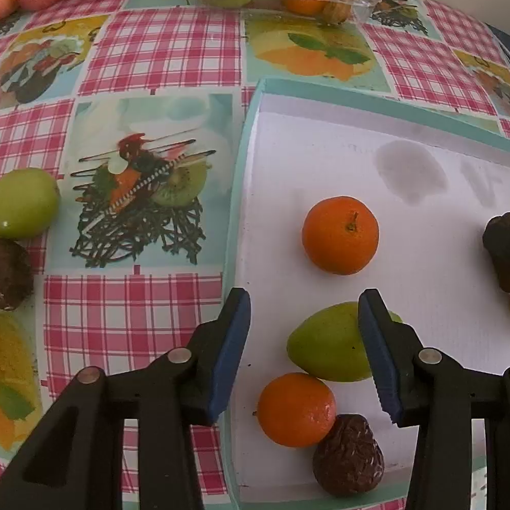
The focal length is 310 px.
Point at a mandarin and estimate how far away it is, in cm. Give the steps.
Position in the image: (339, 234)
Endpoints: (335, 274), (345, 195)
Span in the image = sqrt((345 - 335)^2 + (274 - 195)^2) = 80 px
Actual span ≈ 3.9 cm
Depth = focal length * actual span / span in the image = 310 * 3.9 / 80 = 15.1 cm
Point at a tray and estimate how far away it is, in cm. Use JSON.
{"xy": [399, 110], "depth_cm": 19.8}
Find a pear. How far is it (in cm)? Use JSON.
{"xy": [329, 342], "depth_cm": 12.3}
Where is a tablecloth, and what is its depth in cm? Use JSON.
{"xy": [133, 68], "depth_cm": 19.0}
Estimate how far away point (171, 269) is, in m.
0.153
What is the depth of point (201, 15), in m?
0.234
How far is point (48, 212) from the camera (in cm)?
13.0
